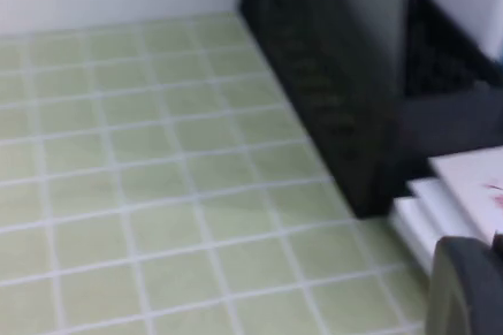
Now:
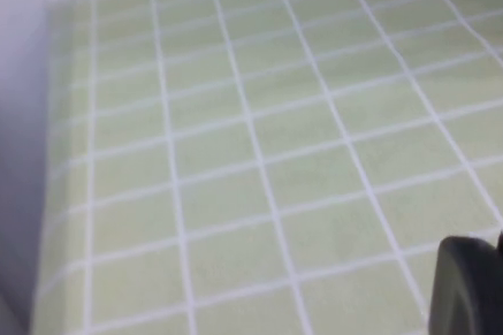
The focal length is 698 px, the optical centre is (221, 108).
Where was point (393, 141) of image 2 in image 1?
[173, 264]
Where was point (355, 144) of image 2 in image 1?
[142, 265]
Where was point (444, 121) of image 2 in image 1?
[216, 250]
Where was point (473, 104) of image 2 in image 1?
[241, 235]
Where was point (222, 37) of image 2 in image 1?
[32, 127]
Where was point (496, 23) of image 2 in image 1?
[268, 156]
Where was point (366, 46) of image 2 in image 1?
[162, 161]
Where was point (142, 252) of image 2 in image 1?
out of view
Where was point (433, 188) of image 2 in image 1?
[200, 315]
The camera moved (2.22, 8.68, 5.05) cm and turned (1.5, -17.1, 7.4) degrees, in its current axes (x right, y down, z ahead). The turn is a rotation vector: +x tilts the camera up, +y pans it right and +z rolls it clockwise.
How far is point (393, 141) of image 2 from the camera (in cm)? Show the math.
Match in image 1: (173, 264)
Lens distortion: small
Corrected for the turn = (173, 264) rotated by (-1.5, 17.1, -7.4) degrees = (407, 279)
Shift in y = 279 - 141 = 138 px
Pixels from centre = 279 - 108 = 171 px
Depth = (focal length × move down - pixels from centre × move ahead) / shift = (698 × 8.68 - 171 × 5.05) / 138 = (6058.64 - 863.55) / 138 = 5195.09 / 138 = 37.6 cm
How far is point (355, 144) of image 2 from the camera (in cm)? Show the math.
Match in image 1: (142, 265)
Lens distortion: small
Corrected for the turn = (142, 265) rotated by (-1.5, 17.1, -7.4) degrees = (375, 282)
Shift in y = 282 - 144 = 138 px
Pixels from centre = 282 - 108 = 174 px
Depth = (focal length × move down - pixels from centre × move ahead) / shift = (698 × 8.68 - 174 × 5.05) / 138 = (6058.64 - 878.7) / 138 = 5179.94 / 138 = 37.5 cm
